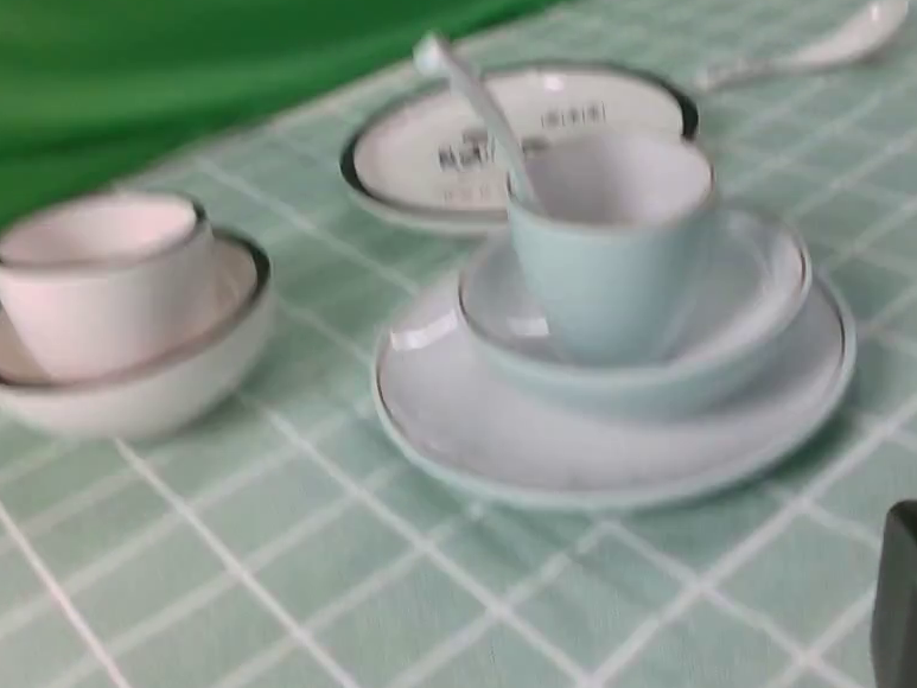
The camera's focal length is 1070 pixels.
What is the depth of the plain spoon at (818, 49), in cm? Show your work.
Physical size ≈ 11.2 cm
Opposite edges: (728, 86), (908, 13)
Size in pixels = √((908 - 728)² + (86 - 13)²) = 194 px
Depth = focal length × physical size / size in pixels = 1070 × 11.2 / 194 = 61.8 cm
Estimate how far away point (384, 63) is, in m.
0.723
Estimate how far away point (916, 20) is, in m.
0.692
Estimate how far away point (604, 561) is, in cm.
33.7
